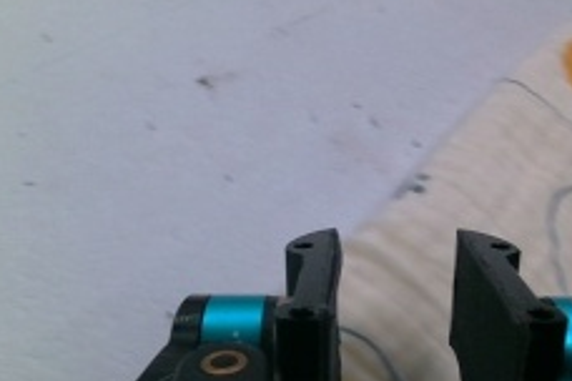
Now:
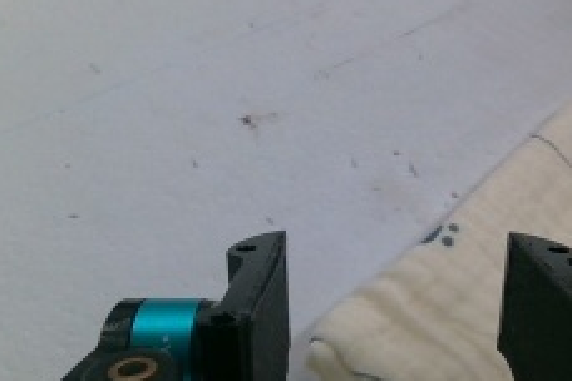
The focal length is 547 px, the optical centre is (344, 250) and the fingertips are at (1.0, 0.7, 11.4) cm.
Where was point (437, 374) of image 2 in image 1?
[412, 322]
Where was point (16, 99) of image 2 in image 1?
out of view
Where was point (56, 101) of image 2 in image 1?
[8, 72]
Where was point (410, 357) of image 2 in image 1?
[382, 304]
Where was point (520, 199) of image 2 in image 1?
[491, 137]
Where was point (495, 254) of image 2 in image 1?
[469, 191]
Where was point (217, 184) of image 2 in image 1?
[174, 145]
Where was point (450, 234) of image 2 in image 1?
[421, 183]
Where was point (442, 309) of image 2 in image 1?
[418, 250]
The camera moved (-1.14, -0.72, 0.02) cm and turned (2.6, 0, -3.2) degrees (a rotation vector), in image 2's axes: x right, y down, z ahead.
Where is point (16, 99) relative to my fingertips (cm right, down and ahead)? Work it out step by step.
Match in image 1: out of view, so can't triangulate
Estimated depth ≈ 17.4 cm
Right of the camera = (x - centre x) × depth / focal length = (16 - 344) × 17.4 / 547 = -10.4 cm
Down from the camera = (y - centre y) × depth / focal length = (99 - 250) × 17.4 / 547 = -4.8 cm
Offset = (right, down, depth) - fingertips = (-10.4, -4.8, 17.4) - (1.0, 0.7, 11.4) = (-11.4, -5.5, 6.0) cm
Would the fingertips close on that exact spot? no
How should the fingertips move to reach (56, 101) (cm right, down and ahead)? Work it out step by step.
Match in image 1: (8, 72)
Lens distortion: small
With the camera's turn undone = (8, 72) rotated by (-2.6, 0, 3.2) degrees = (22, 81)
Parallax in x = 22 - 56 = -34 px
Pixels from centre = 22 - 344 = -322 px
Depth = (focal length × move right - pixels from centre × move ahead) / parallax = (547 × (-1.14) - (-322) × 0.02) / (-34) = (-623.58 - (-6.44)) / (-34) = -617.14 / (-34) = 18.2 cm
Right of the camera = (x - centre x) × depth / focal length = (56 - 344) × 18.2 / 547 = -9.6 cm
Down from the camera = (y - centre y) × depth / focal length = (101 - 250) × 18.2 / 547 = -5.0 cm
Offset = (right, down, depth) - fingertips = (-9.6, -5.0, 18.2) - (1.0, 0.7, 11.4) = (-10.6, -5.7, 6.8) cm
Would the fingertips close on that exact spot? no
